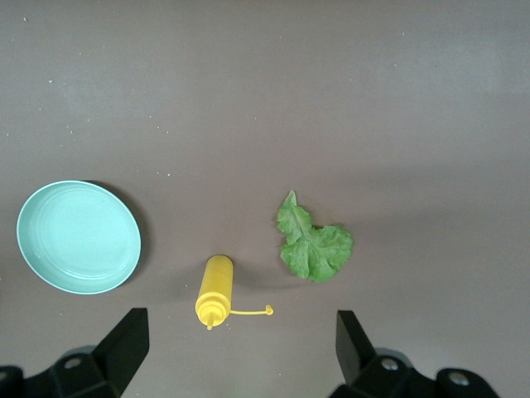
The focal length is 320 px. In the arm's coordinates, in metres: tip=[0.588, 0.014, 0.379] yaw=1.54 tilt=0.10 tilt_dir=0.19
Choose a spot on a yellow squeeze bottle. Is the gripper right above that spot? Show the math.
Yellow squeeze bottle: pixel (214, 300)
Going straight down, the gripper lands at: (253, 188)
Error right in the image ~ -0.054 m
Error up in the image ~ -0.126 m
Image right, in the arm's axes = (cos(yaw), sin(yaw)) = (cos(1.54), sin(1.54)) = (0.031, 1.000)
Image up, in the arm's axes = (-sin(yaw), cos(yaw)) = (-1.000, 0.031)
Move = error right * image right + error up * image up = -0.054 * (0.031, 1.000) + (-0.126) * (-1.000, 0.031) = (0.124, -0.058) m
New position = tip + move = (0.588, 0.014) + (0.124, -0.058) = (0.712, -0.044) m
Distance to move = sqrt(0.124**2 + (-0.058)**2) = 0.137 m
Lined up (within 0.02 m)? 0.137 >= 0.02, so no
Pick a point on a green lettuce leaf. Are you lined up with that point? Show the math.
Green lettuce leaf: pixel (315, 253)
Going straight down, the gripper lands at: (253, 188)
Error right in the image ~ 0.106 m
Error up in the image ~ -0.113 m
Image right, in the arm's axes = (cos(yaw), sin(yaw)) = (cos(1.54), sin(1.54)) = (0.031, 1.000)
Image up, in the arm's axes = (-sin(yaw), cos(yaw)) = (-1.000, 0.031)
Move = error right * image right + error up * image up = 0.106 * (0.031, 1.000) + (-0.113) * (-1.000, 0.031) = (0.116, 0.102) m
New position = tip + move = (0.588, 0.014) + (0.116, 0.102) = (0.704, 0.116) m
Distance to move = sqrt(0.116**2 + 0.102**2) = 0.154 m
Lined up (within 0.02 m)? 0.154 >= 0.02, so no
